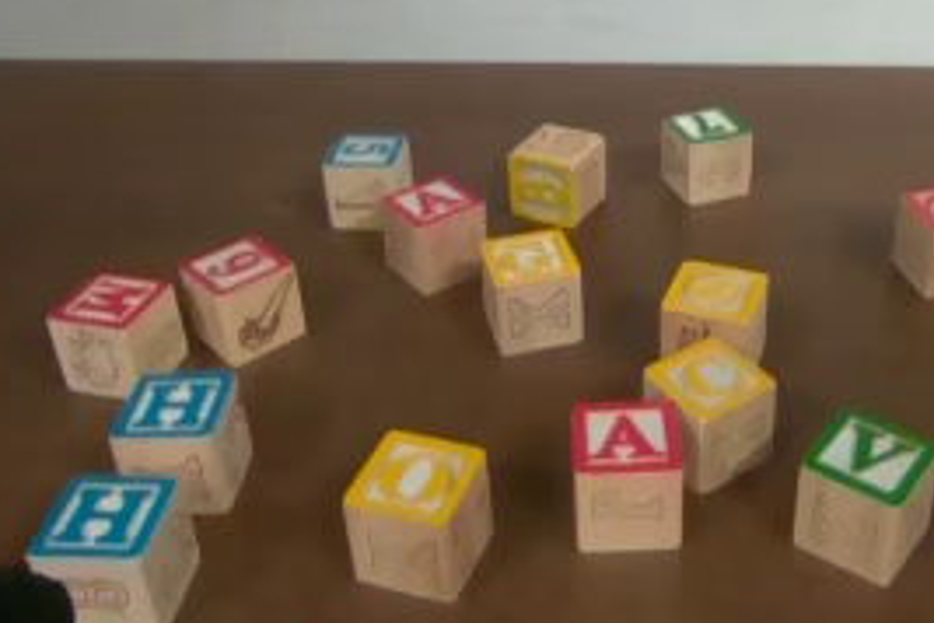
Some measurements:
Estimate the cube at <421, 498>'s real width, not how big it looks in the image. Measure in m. 0.043 m
